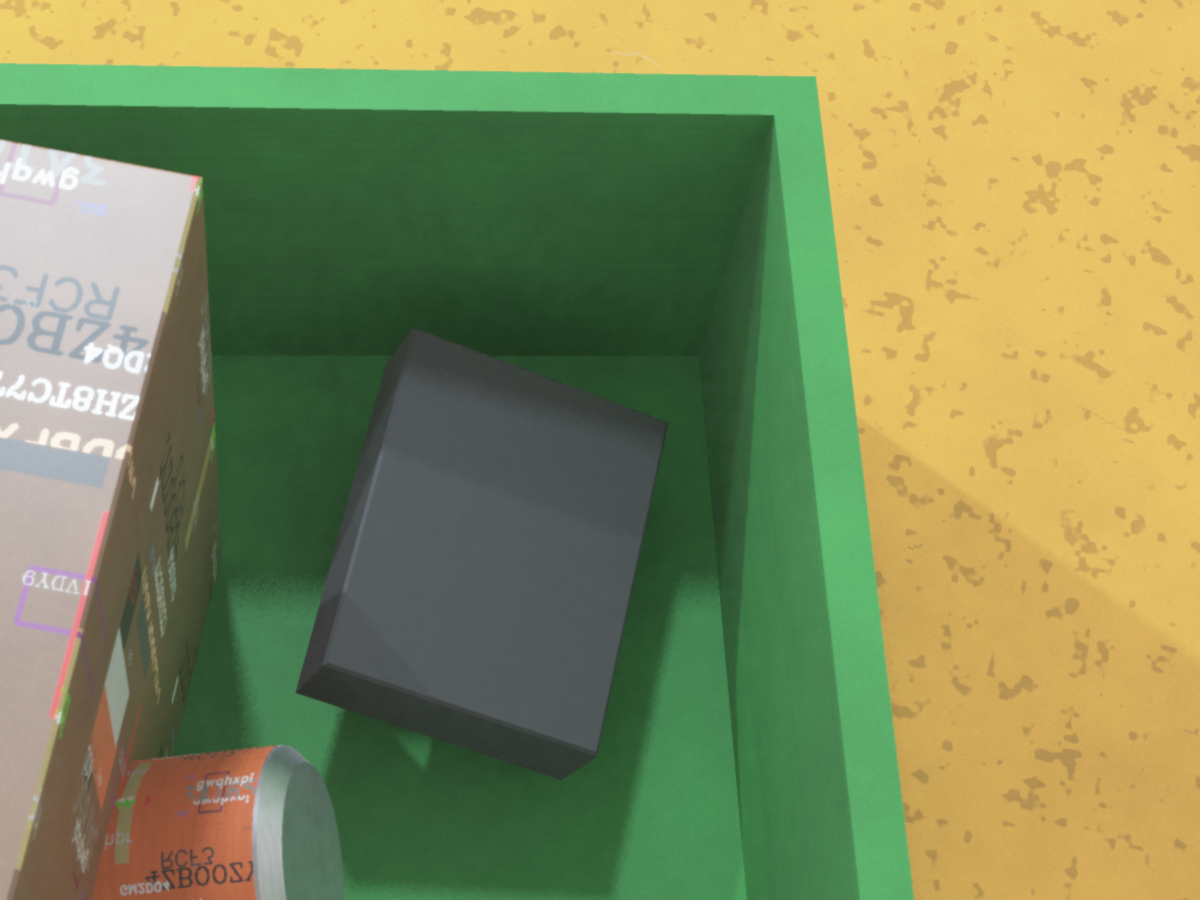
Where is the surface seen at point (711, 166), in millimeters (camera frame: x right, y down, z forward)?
(27, -68, 594)

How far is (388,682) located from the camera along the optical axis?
572 millimetres

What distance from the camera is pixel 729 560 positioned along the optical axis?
634mm

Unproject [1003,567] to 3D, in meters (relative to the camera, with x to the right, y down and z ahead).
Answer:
(0.108, 0.031, 0.665)

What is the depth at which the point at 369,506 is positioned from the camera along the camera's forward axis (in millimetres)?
586

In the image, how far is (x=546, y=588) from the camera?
596 millimetres

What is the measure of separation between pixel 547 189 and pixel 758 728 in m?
0.14

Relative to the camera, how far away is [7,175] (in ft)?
1.55

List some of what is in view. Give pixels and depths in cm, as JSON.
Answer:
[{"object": "box", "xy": [486, 558], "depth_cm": 59.3}]

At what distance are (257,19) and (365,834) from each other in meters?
0.25

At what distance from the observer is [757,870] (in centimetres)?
59.9

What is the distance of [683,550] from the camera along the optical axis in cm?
65.3

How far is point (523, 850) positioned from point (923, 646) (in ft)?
0.40

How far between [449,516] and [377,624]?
0.03m

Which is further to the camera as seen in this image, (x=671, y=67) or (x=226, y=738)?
(x=671, y=67)

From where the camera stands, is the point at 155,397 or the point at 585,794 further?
the point at 585,794

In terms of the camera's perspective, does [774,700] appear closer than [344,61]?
Yes

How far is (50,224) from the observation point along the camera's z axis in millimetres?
469
